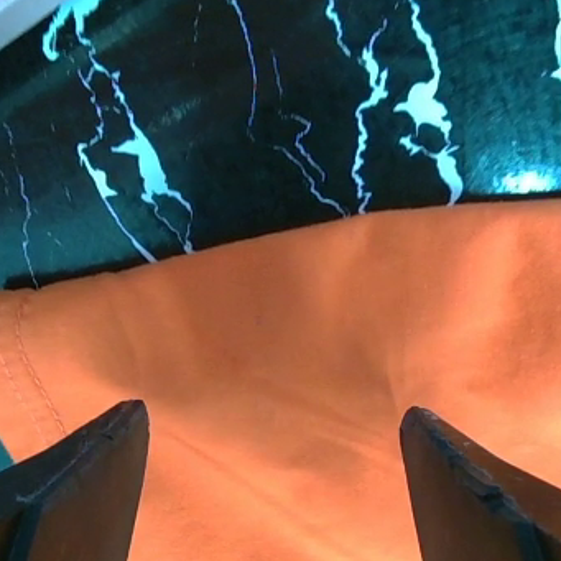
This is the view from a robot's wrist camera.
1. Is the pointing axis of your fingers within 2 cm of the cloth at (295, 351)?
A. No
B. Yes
B.
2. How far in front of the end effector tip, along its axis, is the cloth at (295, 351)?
1.6 cm
